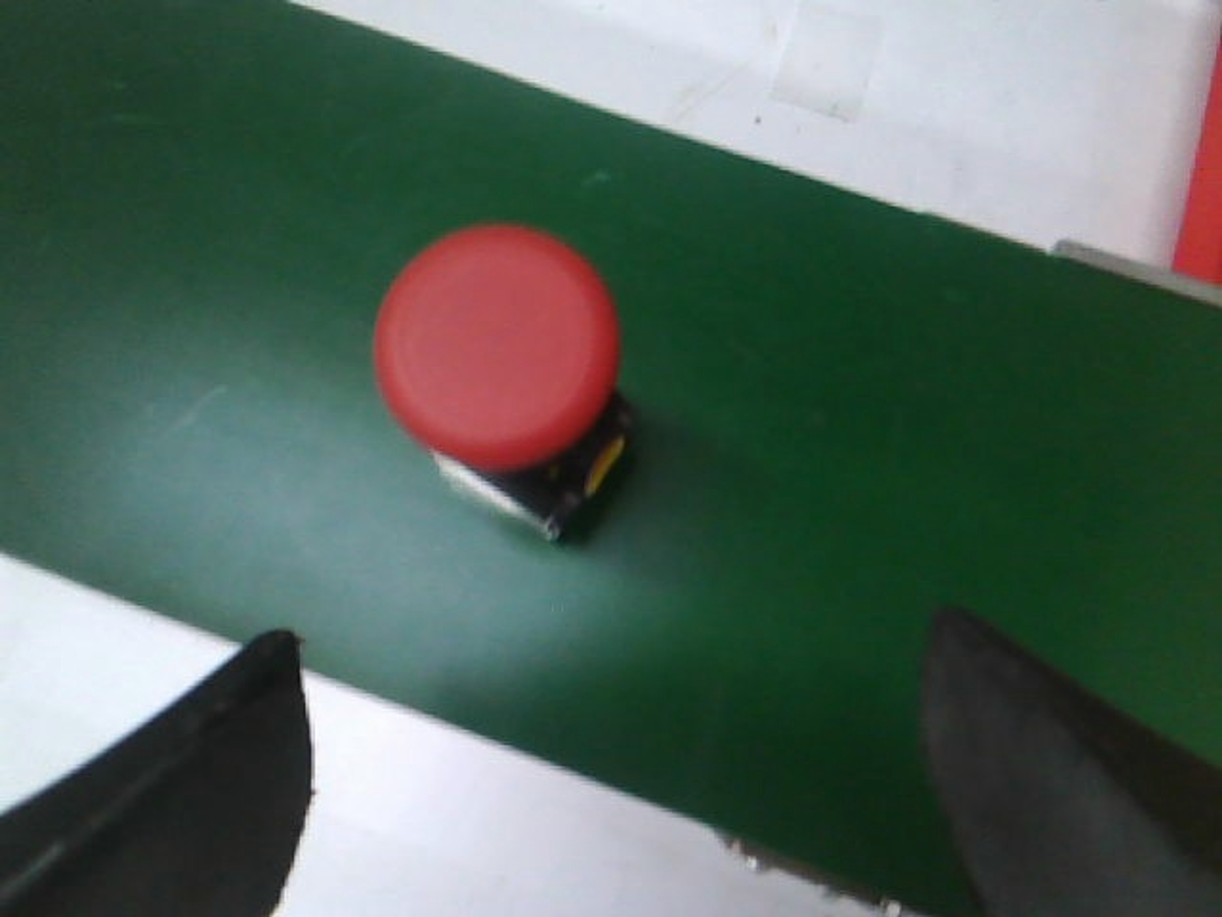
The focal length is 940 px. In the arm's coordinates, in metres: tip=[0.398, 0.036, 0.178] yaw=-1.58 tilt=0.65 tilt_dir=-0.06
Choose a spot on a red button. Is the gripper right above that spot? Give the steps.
Red button: at (499, 329)
Where the gripper would land: (613, 706)
Error right in the picture ≈ -0.017 m
Error up in the picture ≈ 0.053 m
Picture right, in the arm's axes = (cos(yaw), sin(yaw)) = (cos(-1.58), sin(-1.58)) = (-0.009, -1.000)
Picture up, in the arm's axes = (-sin(yaw), cos(yaw)) = (1.000, -0.009)
Move = error right * picture right + error up * picture up = -0.017 * (-0.009, -1.000) + 0.053 * (1.000, -0.009) = (0.053, 0.017) m
Goal = tip + move = (0.398, 0.036) + (0.053, 0.017) = (0.451, 0.053) m
Distance to move = sqrt(0.053^2 + 0.017^2) = 0.056 m
Lined up (within 0.02 m)? 0.056 >= 0.02, so no
